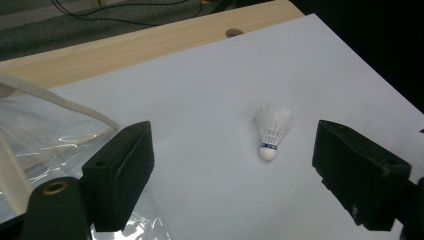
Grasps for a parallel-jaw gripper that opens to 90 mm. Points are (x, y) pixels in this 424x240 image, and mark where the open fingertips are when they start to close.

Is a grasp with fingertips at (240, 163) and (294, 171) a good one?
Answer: No

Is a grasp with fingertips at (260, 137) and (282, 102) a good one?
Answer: No

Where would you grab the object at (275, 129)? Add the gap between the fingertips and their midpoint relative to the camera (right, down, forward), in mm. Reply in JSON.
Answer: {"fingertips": [[250, 117], [293, 125]], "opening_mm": 76, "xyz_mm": [100, 3, 353]}

